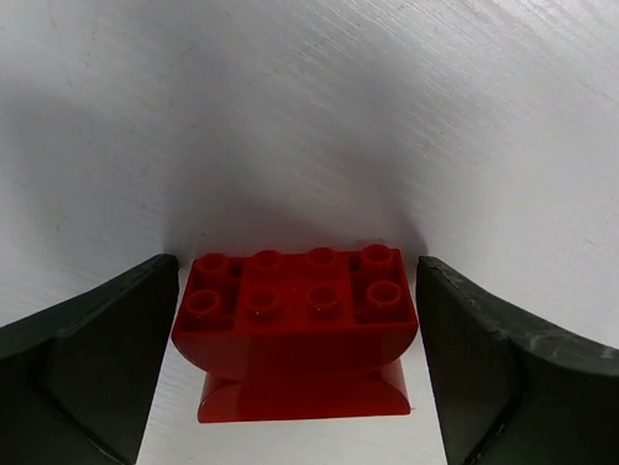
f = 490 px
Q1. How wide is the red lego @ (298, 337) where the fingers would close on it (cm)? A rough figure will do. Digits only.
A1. 6

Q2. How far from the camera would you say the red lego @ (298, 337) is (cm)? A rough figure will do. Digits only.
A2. 12

